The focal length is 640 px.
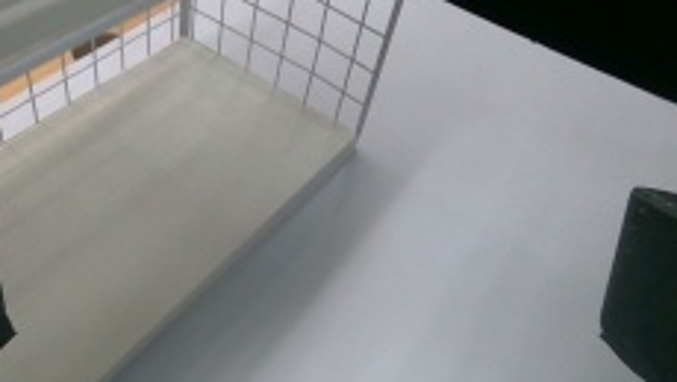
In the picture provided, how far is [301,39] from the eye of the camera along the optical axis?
512 mm

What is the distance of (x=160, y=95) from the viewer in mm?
415

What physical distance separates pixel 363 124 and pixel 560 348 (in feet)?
0.590

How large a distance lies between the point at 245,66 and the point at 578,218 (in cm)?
25.2

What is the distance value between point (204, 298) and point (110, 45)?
227 mm

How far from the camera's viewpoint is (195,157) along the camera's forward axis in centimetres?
38.3

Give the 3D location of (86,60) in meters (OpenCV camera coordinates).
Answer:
(-0.179, -0.094, 0.441)

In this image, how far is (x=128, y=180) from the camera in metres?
0.359

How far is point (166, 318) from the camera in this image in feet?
1.008

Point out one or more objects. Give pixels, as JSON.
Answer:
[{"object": "wire rack", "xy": [372, 4]}]

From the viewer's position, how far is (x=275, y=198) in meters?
0.375

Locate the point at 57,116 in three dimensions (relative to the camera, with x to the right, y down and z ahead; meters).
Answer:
(-0.175, -0.047, 0.381)

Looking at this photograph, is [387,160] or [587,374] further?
[387,160]

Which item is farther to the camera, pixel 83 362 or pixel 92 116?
pixel 92 116

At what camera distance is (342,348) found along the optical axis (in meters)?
0.334

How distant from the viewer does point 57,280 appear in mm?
305

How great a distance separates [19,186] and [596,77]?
1.504ft

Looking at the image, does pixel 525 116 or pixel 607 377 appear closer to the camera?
pixel 607 377
